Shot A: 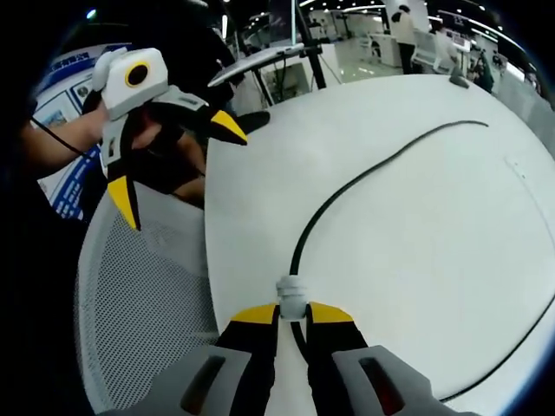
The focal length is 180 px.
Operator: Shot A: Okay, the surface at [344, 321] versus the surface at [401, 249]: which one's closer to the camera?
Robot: the surface at [344, 321]
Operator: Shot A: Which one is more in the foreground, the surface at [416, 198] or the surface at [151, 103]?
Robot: the surface at [151, 103]
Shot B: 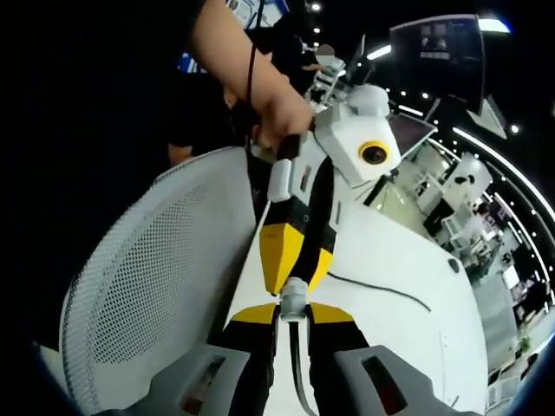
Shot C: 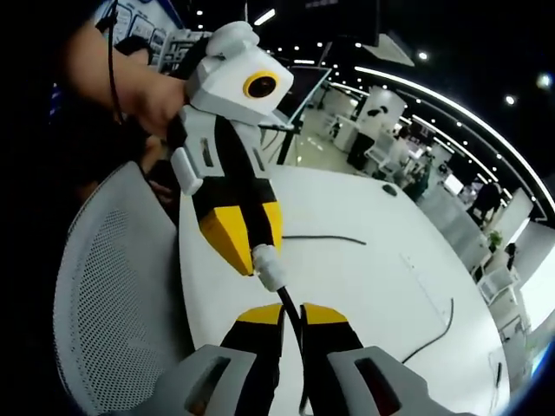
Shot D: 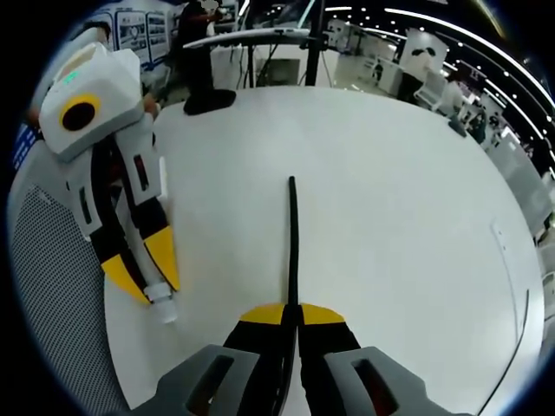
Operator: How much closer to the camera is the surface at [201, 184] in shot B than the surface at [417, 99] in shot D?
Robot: 1.546 m
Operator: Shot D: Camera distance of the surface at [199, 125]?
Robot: 0.244 m
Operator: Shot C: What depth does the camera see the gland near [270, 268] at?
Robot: 0.111 m
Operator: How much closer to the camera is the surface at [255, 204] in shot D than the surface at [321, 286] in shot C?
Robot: 0.158 m
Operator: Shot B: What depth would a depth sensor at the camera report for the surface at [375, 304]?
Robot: 0.328 m
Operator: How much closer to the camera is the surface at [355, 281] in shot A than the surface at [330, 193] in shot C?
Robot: 0.449 m
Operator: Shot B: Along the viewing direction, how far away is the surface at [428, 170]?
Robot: 3.878 m
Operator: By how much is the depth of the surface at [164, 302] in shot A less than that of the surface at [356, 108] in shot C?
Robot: 4.298 m
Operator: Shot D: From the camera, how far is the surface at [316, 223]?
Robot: 0.161 m
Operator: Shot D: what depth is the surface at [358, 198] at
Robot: 0.180 m
